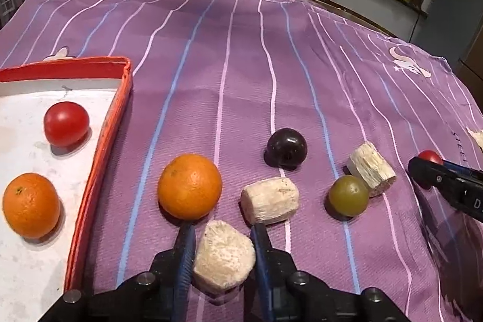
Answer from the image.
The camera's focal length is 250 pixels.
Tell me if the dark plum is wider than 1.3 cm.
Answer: yep
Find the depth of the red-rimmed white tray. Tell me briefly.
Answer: Roughly 12.2 cm from the viewpoint.
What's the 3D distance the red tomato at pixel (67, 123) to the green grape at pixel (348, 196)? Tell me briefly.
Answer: My estimate is 18.3 cm.
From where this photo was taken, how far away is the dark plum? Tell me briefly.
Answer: 15.5 cm from the camera.
